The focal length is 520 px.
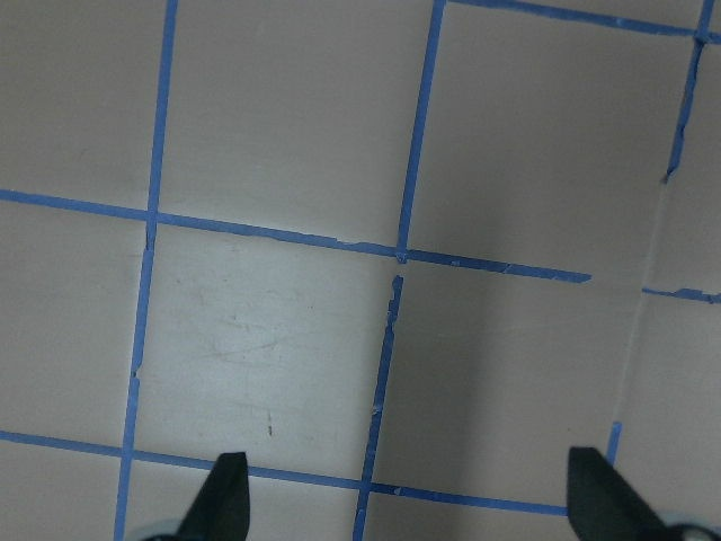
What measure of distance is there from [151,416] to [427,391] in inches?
10.85

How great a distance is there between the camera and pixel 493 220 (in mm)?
501

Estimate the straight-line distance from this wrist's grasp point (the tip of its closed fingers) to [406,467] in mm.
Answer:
394

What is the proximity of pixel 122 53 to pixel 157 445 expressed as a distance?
0.38m

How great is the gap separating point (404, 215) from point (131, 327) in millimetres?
287

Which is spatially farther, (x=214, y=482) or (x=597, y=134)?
(x=597, y=134)

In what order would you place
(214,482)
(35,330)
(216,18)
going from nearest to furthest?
(214,482) < (216,18) < (35,330)

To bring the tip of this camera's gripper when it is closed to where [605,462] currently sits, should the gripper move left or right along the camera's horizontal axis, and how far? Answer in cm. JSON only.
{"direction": "right", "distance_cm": 4.9}

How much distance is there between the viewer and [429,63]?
1.588 feet

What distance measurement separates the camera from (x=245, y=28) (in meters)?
0.48

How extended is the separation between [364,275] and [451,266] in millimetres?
84

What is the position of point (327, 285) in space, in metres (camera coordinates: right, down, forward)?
(-0.035, 0.013, 0.506)

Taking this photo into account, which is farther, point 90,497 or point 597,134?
point 90,497

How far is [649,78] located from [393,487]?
0.47 m

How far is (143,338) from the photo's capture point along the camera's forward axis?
1.676ft

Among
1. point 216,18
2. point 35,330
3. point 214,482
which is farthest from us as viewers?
point 35,330

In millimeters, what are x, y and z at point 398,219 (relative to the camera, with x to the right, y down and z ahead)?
(33, -51, 500)

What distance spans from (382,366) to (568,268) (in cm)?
20.4

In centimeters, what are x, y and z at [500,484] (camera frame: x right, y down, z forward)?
(13.9, 21.5, 53.0)

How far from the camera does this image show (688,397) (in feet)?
1.71

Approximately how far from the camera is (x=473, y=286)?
508 mm

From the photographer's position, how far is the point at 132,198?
49.6cm

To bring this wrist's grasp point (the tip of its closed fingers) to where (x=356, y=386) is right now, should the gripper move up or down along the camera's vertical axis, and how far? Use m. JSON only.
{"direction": "down", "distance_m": 0.055}

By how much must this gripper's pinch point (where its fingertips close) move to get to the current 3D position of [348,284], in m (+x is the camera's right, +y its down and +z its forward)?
(-0.027, -0.046, 0.346)

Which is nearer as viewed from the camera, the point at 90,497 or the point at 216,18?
the point at 216,18

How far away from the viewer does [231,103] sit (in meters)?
0.49

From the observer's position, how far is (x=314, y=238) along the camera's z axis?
50.1 centimetres
